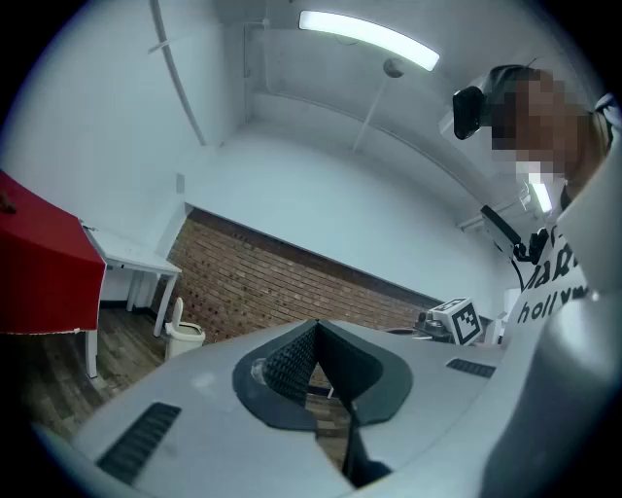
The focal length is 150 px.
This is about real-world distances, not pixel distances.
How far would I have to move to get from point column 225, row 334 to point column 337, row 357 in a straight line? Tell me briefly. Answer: Close to 168 cm.
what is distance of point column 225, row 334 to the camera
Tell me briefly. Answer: Its depth is about 123 cm.
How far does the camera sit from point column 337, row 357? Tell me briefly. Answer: Approximately 7 cm.
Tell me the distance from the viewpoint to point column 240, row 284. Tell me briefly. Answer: That's 139 cm.
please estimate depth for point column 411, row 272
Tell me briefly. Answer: Approximately 157 cm.
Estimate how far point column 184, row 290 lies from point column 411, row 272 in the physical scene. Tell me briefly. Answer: They're about 261 cm apart.
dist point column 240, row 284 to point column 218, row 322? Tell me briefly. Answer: Somewhere around 47 cm.
